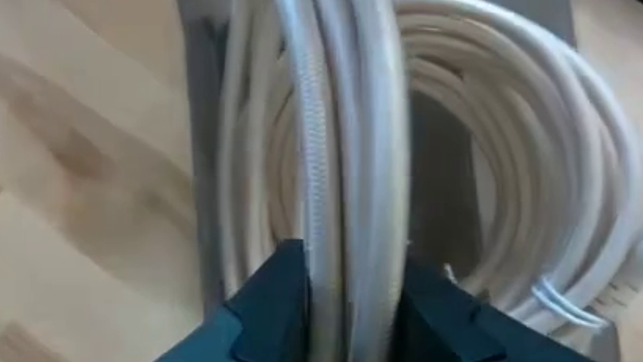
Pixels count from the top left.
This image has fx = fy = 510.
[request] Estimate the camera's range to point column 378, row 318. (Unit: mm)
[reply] Around 85 millimetres.
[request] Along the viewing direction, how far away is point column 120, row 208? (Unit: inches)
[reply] About 9.7 inches.
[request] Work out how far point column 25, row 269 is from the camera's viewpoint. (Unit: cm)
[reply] Depth: 24.0 centimetres.
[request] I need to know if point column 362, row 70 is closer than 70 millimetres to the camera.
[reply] no
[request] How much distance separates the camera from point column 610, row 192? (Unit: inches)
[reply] Point column 610, row 192 sits about 6.2 inches away.
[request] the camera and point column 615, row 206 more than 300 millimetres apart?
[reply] no
